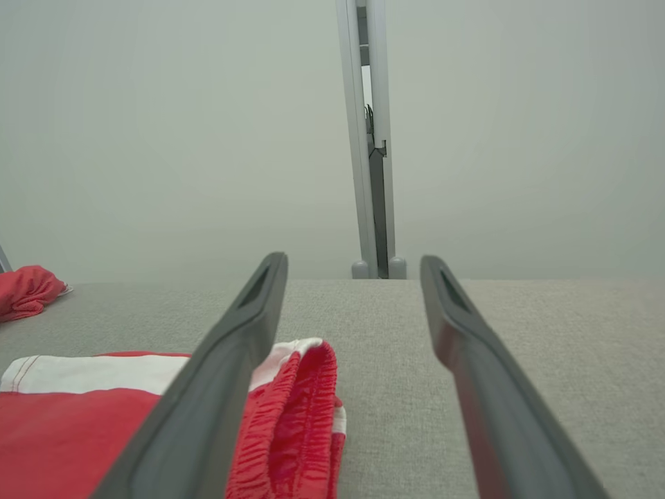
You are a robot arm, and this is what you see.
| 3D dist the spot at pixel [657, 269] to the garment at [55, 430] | 95.9 centimetres. |
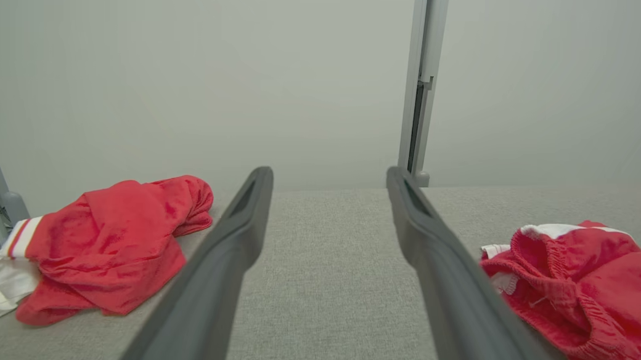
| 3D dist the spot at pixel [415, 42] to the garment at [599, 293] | 61.7 centimetres. |
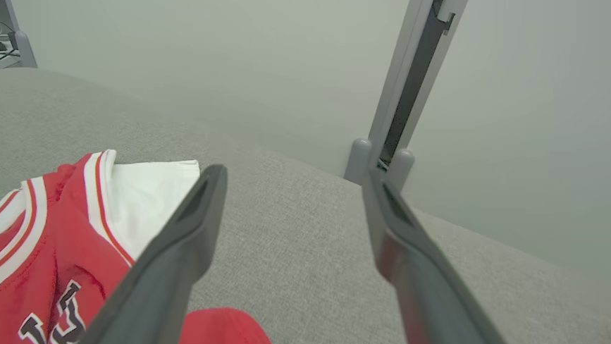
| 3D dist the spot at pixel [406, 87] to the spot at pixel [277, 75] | 25.4 centimetres. |
